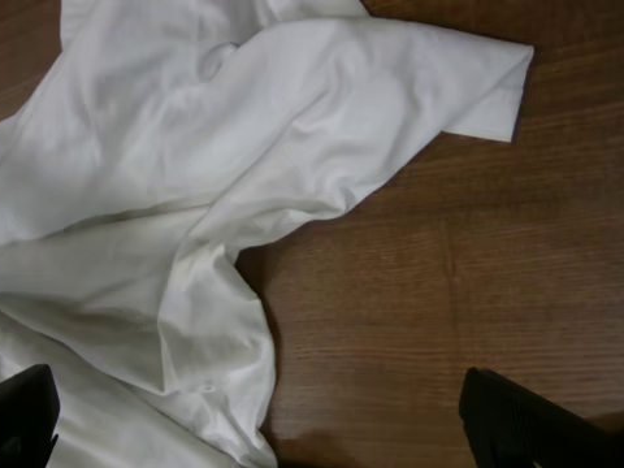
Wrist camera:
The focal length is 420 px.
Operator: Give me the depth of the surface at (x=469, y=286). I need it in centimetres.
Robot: 22.9 cm
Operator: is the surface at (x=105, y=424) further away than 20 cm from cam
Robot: Yes
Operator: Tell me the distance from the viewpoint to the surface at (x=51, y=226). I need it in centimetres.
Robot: 28.6 cm
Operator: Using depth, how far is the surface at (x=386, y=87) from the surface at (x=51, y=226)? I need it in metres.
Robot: 0.246 m
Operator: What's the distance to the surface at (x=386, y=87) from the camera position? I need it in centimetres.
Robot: 22.1 cm
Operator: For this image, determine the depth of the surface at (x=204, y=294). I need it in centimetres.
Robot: 25.7 cm
